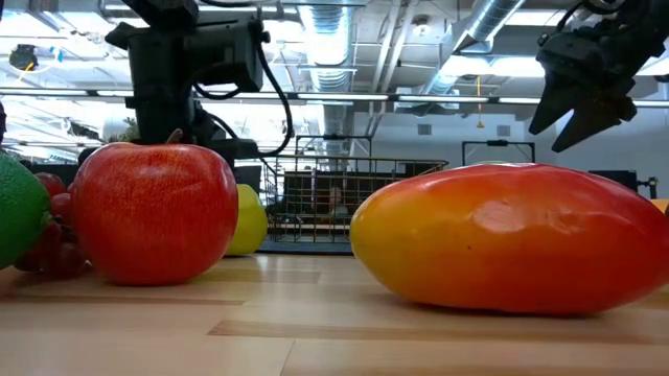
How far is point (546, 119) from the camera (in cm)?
39.2
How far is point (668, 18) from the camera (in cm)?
35.5
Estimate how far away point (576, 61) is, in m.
0.340
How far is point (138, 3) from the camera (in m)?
0.333
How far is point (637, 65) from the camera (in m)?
0.373
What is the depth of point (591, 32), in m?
0.396
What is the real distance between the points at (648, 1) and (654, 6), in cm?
0.9
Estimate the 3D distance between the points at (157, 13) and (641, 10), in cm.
50.4
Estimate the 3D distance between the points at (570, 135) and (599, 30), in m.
0.125
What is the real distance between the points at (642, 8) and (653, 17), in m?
0.014
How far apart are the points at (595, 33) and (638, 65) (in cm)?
5.7
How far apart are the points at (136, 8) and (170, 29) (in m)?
0.039
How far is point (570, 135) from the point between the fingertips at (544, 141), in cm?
4.8
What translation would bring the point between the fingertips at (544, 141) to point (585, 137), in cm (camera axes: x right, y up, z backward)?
5.7, 0.6, -0.6
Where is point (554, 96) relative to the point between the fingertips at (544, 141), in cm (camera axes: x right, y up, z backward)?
-1.7, 4.5, 4.7
